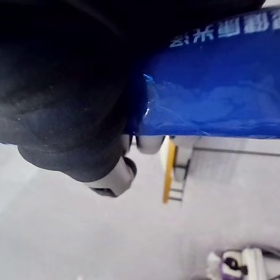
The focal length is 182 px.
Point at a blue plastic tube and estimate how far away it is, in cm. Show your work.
Location: (233, 90)
Opposite edges: (229, 19), (229, 136)
Size in the image = 136 - 19 = 117 px
Real size ≈ 3.9 cm
Distance = focal length × real size / size in the image = 182 × 3.9 / 117 = 6.1 cm
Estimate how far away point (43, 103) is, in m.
0.055
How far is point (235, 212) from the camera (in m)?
0.611
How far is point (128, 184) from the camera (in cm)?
10.9
